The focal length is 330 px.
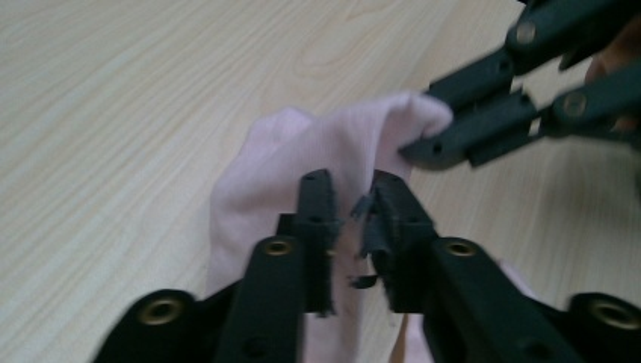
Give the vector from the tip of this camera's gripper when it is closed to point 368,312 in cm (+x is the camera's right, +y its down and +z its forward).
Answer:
(1.4, 5.8, 5.2)

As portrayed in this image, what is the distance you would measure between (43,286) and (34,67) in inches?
5.86

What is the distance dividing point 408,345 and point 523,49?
134mm

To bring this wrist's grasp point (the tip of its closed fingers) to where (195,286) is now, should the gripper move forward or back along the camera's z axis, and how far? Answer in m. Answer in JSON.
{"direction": "forward", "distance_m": 0.047}

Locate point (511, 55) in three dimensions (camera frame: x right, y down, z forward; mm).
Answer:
(65, -43, 111)

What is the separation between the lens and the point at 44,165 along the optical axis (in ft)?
0.592

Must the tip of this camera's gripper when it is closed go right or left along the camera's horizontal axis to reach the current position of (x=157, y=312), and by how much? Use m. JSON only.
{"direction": "left", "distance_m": 0.039}

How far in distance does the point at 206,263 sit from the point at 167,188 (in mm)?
50

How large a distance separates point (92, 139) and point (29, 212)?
5.0cm

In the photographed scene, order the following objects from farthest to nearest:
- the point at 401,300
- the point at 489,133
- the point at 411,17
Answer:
the point at 411,17 > the point at 489,133 > the point at 401,300

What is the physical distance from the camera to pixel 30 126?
0.191m

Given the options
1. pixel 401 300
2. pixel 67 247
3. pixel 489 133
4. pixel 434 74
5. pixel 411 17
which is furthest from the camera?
pixel 411 17

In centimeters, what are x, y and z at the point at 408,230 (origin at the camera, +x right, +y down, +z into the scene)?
(2.1, 1.1, 7.6)

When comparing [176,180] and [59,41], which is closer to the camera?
[176,180]

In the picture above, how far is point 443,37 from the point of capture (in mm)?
286

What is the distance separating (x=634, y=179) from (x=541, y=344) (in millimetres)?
269

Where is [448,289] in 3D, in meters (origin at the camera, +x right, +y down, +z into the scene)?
(0.025, 0.021, 0.063)

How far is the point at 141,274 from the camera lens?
0.160 meters

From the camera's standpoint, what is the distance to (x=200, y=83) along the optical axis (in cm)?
22.4

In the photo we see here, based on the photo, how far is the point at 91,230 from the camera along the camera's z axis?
0.167 metres

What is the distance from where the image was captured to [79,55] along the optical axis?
0.222 m

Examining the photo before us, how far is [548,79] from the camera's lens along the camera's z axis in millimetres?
276

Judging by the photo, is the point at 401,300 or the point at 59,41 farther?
the point at 59,41

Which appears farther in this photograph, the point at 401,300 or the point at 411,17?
the point at 411,17

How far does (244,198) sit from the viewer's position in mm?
157

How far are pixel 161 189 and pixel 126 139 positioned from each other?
42 millimetres

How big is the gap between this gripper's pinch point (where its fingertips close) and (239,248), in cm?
6.6
